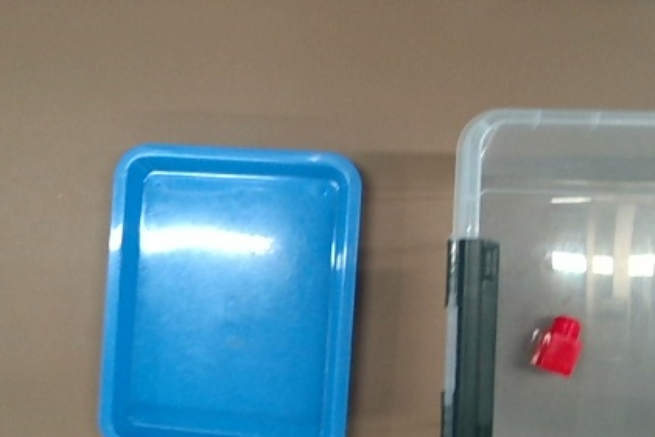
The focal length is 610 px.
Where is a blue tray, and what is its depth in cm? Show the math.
Pixel: (229, 304)
Endpoints: (107, 299), (353, 315)
Span in pixels = √((353 - 107)² + (315 - 299)²) = 247 px
Actual span ≈ 26.6 cm
Depth = focal length × actual span / span in pixels = 610 × 26.6 / 247 = 65.7 cm
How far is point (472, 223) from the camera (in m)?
0.480
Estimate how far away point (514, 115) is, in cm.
47.4
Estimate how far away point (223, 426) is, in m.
0.668
